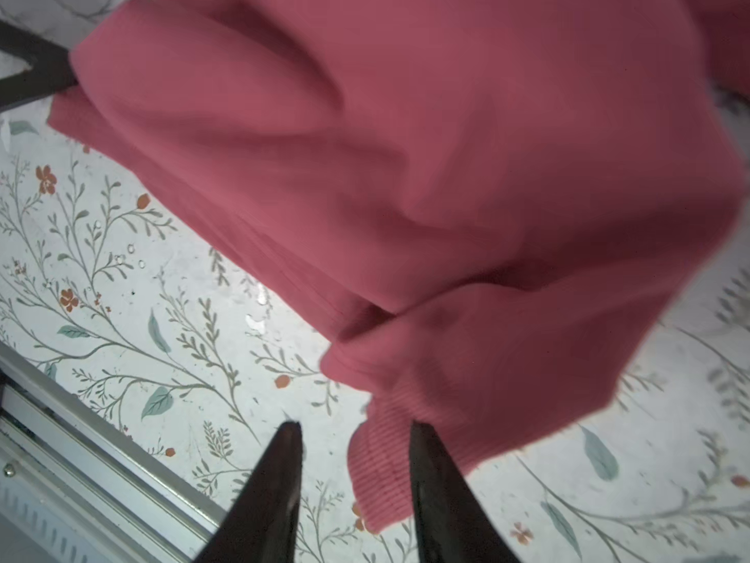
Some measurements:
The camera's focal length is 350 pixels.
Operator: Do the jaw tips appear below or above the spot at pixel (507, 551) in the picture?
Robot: Above.
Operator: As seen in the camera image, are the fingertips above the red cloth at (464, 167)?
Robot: No.
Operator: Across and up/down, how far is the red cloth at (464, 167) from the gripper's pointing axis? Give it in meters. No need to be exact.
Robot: Right 0.04 m / up 0.05 m.
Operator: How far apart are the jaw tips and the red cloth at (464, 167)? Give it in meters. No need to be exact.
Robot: About 0.09 m.
